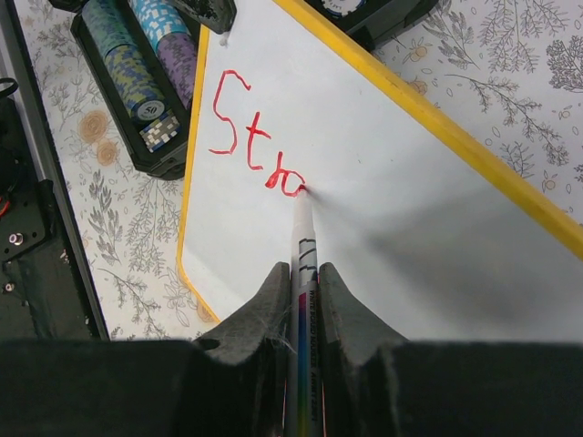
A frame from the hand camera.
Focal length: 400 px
Prompt: Please compare the surface at x=81, y=188 and the surface at x=295, y=65 and say which is nearer to the camera. Tell me briefly.
Response: It's the surface at x=295, y=65.

Prompt: What is the depth value of the surface at x=361, y=282? Round it. Tell me briefly.
Response: Roughly 19 centimetres.

Prompt: Please give distance of the surface at x=295, y=65 from the surface at x=475, y=157. Round it. Tell me briefly.
Response: Roughly 8 centimetres.

Prompt: The surface at x=297, y=341 is how far from the camera? Round it. Tell me briefly.
Response: I'd estimate 11 centimetres.

Prompt: Camera-to-surface at x=98, y=35 range? Round it. Tell me briefly.
Response: The depth is 40 centimetres.

Prompt: camera distance: the surface at x=475, y=157 less than the surface at x=472, y=391? Answer yes or no.
Response: no

